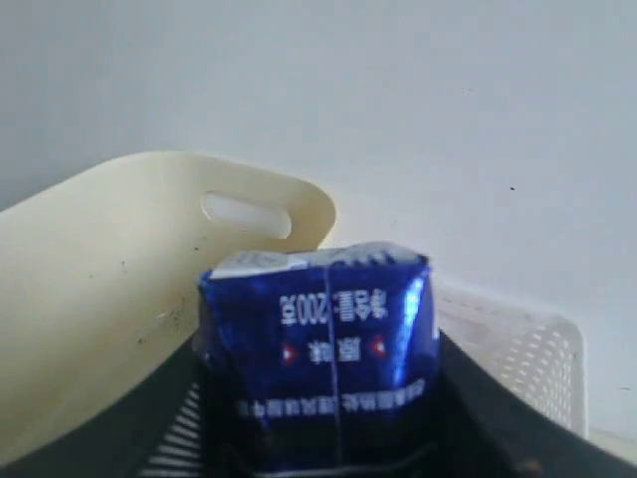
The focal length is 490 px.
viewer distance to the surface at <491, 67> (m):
0.250
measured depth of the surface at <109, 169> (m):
0.337
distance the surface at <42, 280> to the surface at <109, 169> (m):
0.083
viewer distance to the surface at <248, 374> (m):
0.080
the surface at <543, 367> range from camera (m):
0.303
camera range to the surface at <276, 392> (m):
0.080
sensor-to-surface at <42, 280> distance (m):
0.311
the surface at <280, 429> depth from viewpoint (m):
0.080
